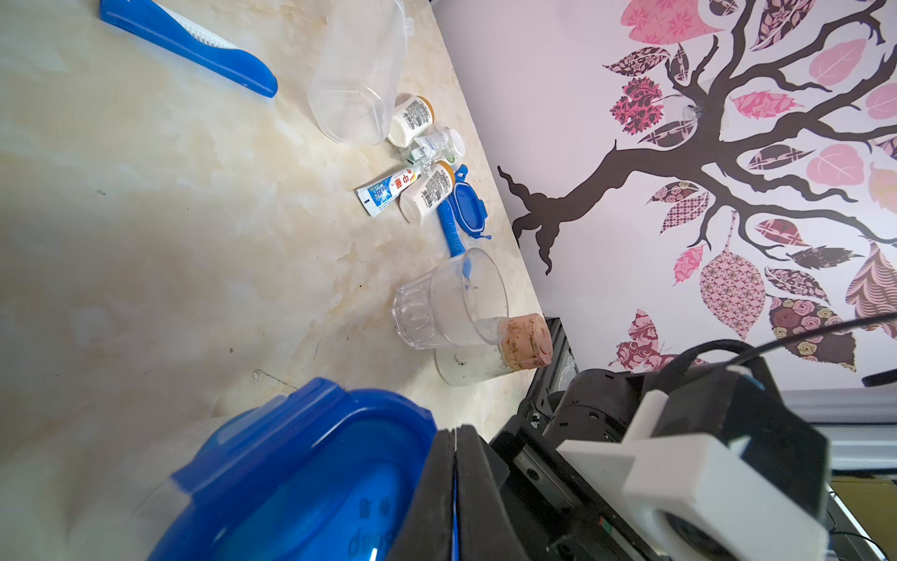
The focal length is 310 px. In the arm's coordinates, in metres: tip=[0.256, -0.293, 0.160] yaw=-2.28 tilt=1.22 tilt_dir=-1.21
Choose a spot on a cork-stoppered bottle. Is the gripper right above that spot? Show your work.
Cork-stoppered bottle: at (526, 340)
Spot straight below the gripper: (233, 449)
Offset right in the picture: about 0.187 m
Offset up in the picture: about 0.085 m
Picture right, in the arm's axes = (cos(yaw), sin(yaw)) = (cos(-2.28), sin(-2.28)) = (-0.651, -0.759)
Picture up, in the arm's axes = (-sin(yaw), cos(yaw)) = (0.759, -0.651)
Move = offset right * picture right + offset up * picture up = 0.187 * (-0.651, -0.759) + 0.085 * (0.759, -0.651) = (-0.057, -0.197) m
New position = tip + move = (0.256, -0.293) + (-0.057, -0.197) = (0.199, -0.490) m
Distance to move = sqrt((-0.057)^2 + (-0.197)^2) = 0.205 m
Lined up (within 0.02 m)? 0.205 >= 0.02, so no
